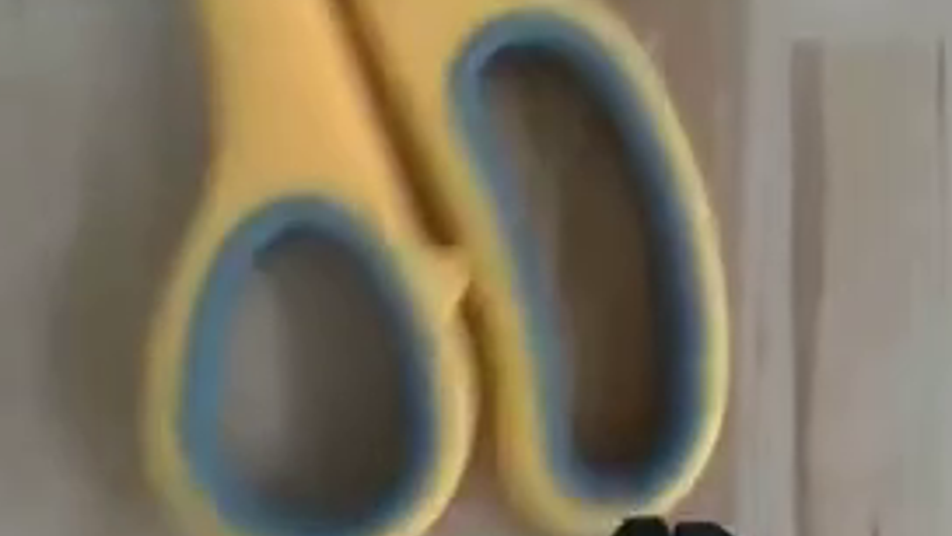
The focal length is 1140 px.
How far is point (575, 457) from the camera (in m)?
0.154
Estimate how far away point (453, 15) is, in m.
0.137
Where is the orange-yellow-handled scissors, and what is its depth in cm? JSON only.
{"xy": [362, 5], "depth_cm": 13.5}
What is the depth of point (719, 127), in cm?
15.3
